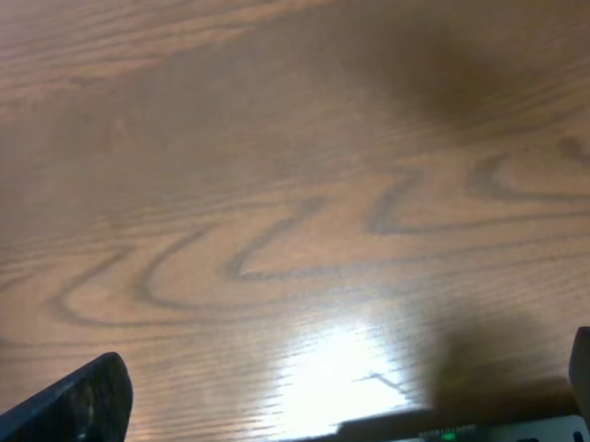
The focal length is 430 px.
The point at (197, 230) or the point at (497, 209), which one's closer?
the point at (497, 209)

The point at (64, 145) or the point at (528, 434), which one's closer?
the point at (528, 434)

The point at (63, 408) or the point at (553, 29), which one's closer?
the point at (63, 408)

I'd like to know the distance between the point at (553, 29) and the point at (64, 145). Give it in cm. No need to be exact.
48 centimeters

What distance is the point at (577, 7) from the camera at? Give it in cm. No need to be exact.
34 centimeters

In the actual world, the point at (197, 230) is how far from the point at (63, 408)? Give it in cm. No need to be exact.
35 centimeters

